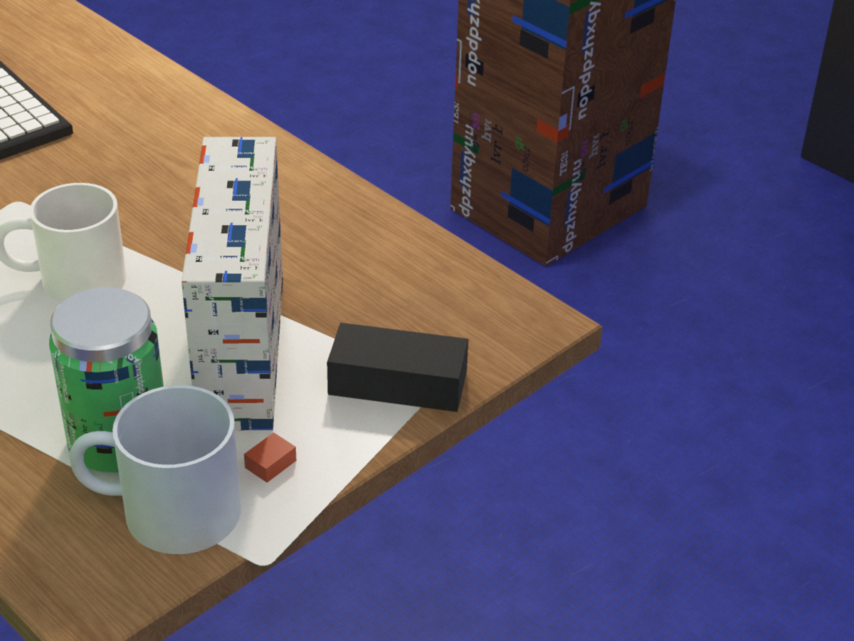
extra depth of the point at <433, 613> over the box seen at <235, 277>: 1.09 metres
the block seen at <397, 367> z distance from camera: 1.21 metres
sensor-to-mug seen at <75, 249> distance: 1.28 metres
the point at <76, 317> observed depth: 1.10 metres
measured depth of the point at <86, 382>: 1.09 metres
depth order the point at <45, 374> vs the point at <159, 511> - farther: the point at <45, 374>
real distance the box seen at <235, 277> to the mug seen at <75, 249>: 0.24 metres
camera range to the point at <475, 258>: 1.39 metres
